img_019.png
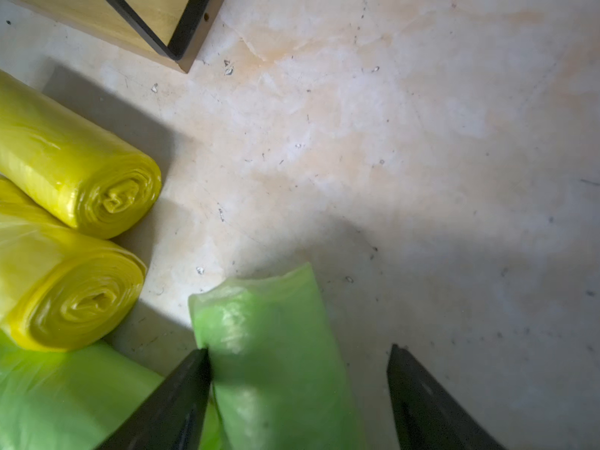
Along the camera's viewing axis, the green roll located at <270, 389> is 8.4 cm out.
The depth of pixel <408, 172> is 12.4 cm.
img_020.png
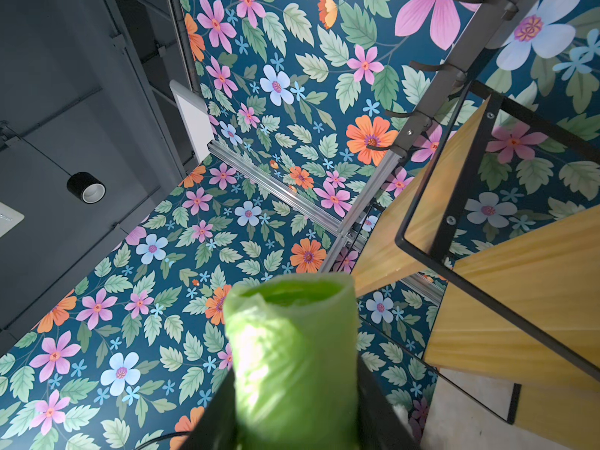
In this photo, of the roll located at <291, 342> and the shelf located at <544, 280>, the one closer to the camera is the roll.
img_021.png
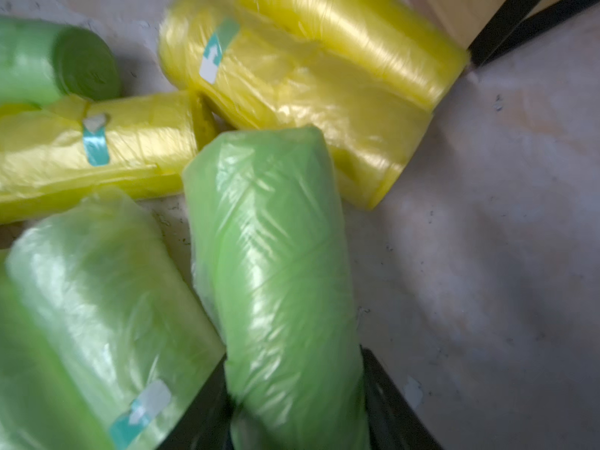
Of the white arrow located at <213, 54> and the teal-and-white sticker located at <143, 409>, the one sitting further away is the white arrow.
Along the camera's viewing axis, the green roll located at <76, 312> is 10.0 cm out.
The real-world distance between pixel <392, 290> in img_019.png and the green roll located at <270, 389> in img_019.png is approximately 6.7 cm.
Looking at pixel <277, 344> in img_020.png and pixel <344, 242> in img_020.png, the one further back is pixel <344, 242> in img_020.png.
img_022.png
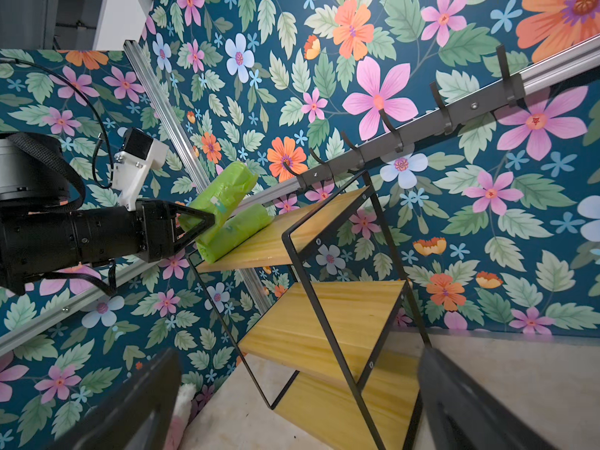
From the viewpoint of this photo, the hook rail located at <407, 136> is 43.5 cm away.
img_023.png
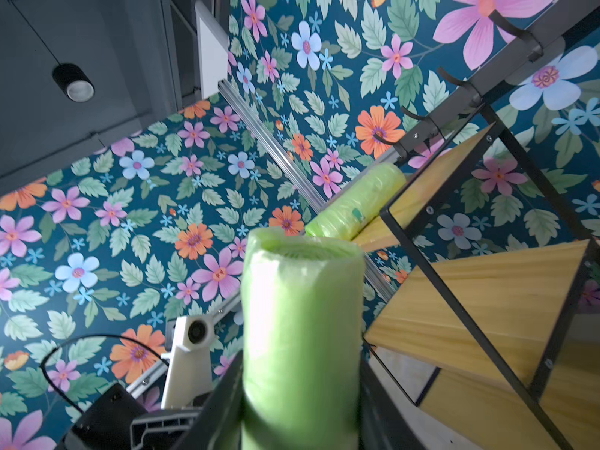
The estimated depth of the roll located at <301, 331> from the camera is 6.5 cm.
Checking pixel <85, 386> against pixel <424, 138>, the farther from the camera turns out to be pixel <85, 386>.
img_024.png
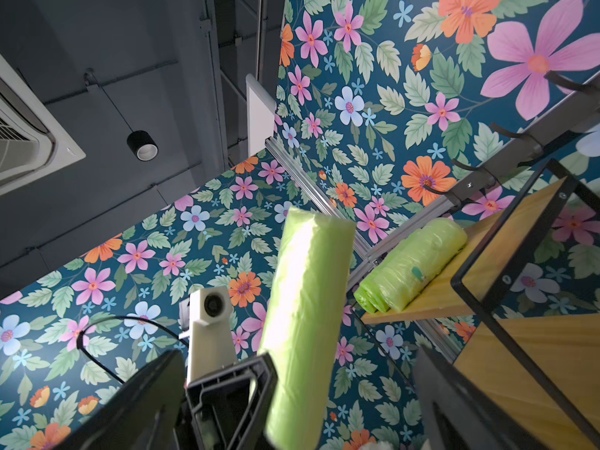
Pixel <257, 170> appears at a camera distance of 90.4 cm.
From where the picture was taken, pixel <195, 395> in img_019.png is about 8.6 cm away.
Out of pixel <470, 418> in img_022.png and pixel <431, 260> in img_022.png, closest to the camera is pixel <470, 418> in img_022.png.
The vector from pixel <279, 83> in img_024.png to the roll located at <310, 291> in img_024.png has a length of 72.1 cm.
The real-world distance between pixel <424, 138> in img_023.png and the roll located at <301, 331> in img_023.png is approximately 48.5 cm.
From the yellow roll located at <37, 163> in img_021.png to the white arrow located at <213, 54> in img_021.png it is 9.2 cm.
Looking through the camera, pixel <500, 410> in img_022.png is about 6.8 cm away.
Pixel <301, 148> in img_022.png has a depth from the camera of 59.0 cm.
